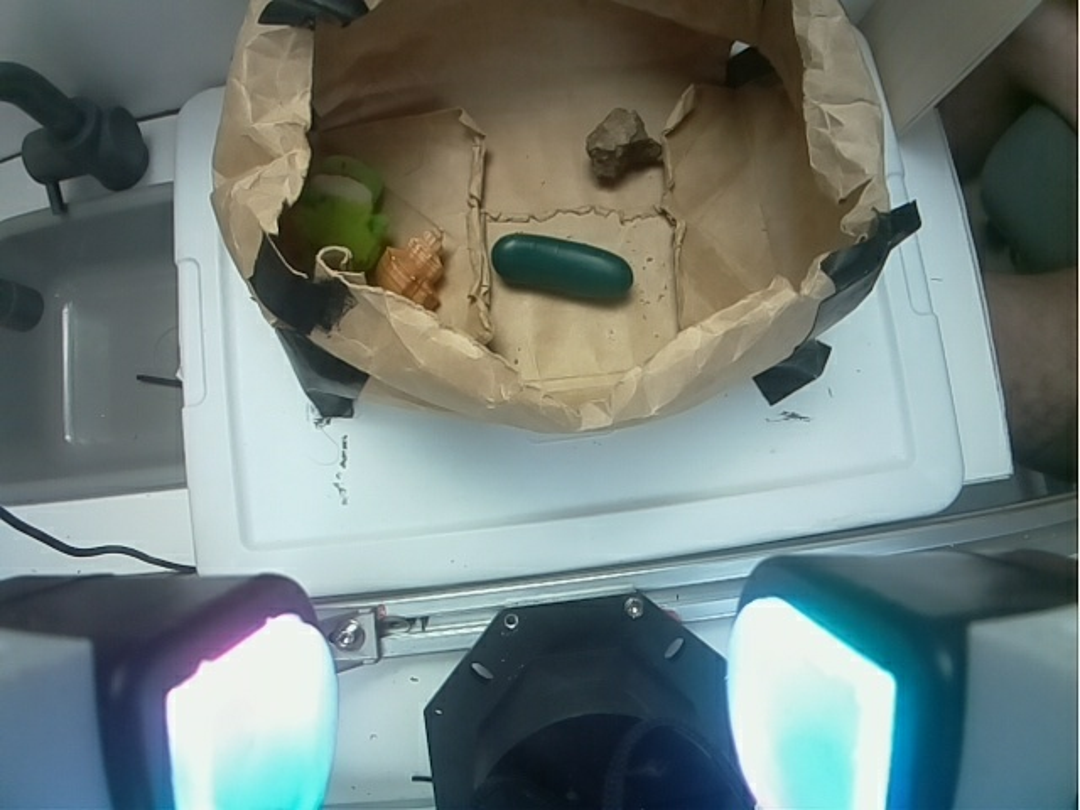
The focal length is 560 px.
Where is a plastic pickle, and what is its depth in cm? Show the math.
Position in the image: (562, 267)
Opposite edges: (491, 253), (631, 283)
Size in the image = √((631 - 491)² + (283 - 253)²) = 143 px
Physical size ≈ 7.4 cm
Depth = focal length × physical size / size in the image = 560 × 7.4 / 143 = 29.0 cm
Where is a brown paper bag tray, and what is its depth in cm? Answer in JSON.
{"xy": [559, 380], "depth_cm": 29.8}
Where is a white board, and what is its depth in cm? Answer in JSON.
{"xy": [593, 480], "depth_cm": 29.4}
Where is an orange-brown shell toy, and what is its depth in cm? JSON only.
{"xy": [412, 267], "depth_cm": 27.8}
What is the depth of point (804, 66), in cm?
20.6
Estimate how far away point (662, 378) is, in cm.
18.1
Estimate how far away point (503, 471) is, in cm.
29.5
